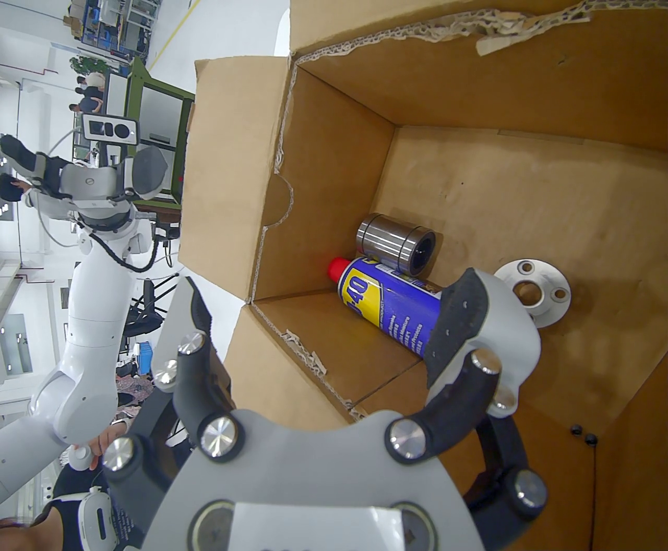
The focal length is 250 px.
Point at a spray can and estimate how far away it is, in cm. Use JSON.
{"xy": [402, 304], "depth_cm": 23.4}
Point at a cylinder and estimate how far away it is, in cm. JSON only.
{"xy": [402, 246], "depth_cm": 24.3}
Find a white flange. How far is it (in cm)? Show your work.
Location: (548, 309)
Opposite edges: (516, 260), (562, 316)
Span in pixels = sqrt((562 - 516)**2 + (316 - 260)**2) = 72 px
Actual span ~ 5.3 cm
Distance = focal length * actual span / span in pixels = 250 * 5.3 / 72 = 18.4 cm
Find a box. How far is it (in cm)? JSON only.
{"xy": [515, 134], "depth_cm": 20.8}
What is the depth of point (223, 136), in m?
0.247
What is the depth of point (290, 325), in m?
0.247
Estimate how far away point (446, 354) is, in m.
0.081
